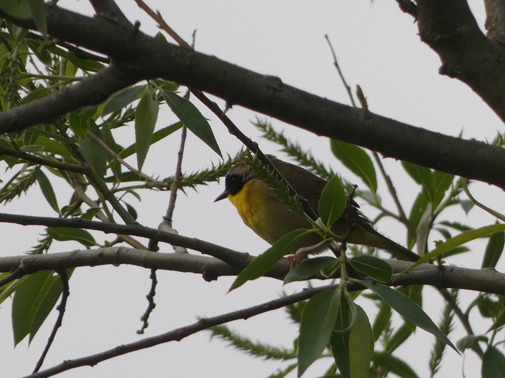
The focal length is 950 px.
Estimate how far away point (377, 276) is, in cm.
49.0
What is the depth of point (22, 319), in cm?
58.9
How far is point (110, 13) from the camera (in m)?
0.449
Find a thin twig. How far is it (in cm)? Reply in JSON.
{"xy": [59, 317], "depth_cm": 55.4}
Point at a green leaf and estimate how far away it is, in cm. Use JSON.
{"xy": [408, 309], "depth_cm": 48.3}
